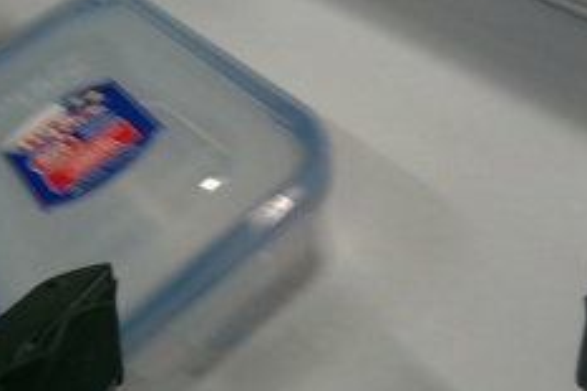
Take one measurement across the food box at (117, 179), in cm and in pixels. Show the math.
Real size ≈ 11.8 cm
Edge pixels: (19, 36), (230, 344)
Size in the image = sqrt((230 - 19)^2 + (344 - 36)^2) = 373 px
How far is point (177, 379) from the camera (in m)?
0.16
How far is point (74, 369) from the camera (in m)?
0.07
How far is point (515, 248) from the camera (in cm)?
16.5
